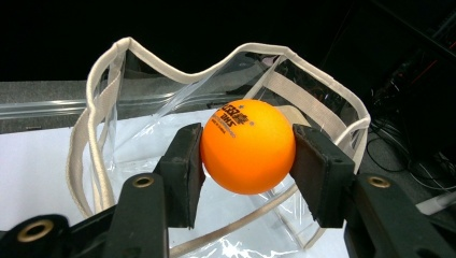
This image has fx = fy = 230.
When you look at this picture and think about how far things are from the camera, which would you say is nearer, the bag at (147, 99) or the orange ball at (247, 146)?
The orange ball
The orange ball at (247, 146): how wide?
3.2 cm
